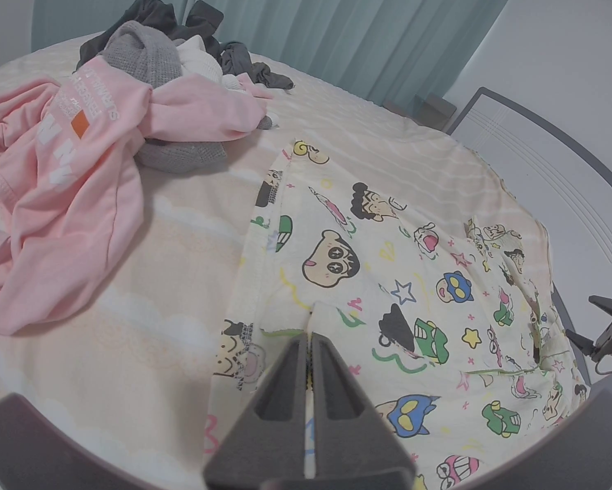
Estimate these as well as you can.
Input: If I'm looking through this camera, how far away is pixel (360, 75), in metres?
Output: 1.075 m.
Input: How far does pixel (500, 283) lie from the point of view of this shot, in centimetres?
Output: I'd estimate 28.1 cm.
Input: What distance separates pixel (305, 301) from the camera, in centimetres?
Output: I'd estimate 13.5 cm.
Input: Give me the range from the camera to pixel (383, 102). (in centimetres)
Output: Roughly 125.5 cm.
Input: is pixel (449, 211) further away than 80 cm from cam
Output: No.
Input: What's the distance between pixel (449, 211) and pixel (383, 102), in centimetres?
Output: approx 131.0 cm
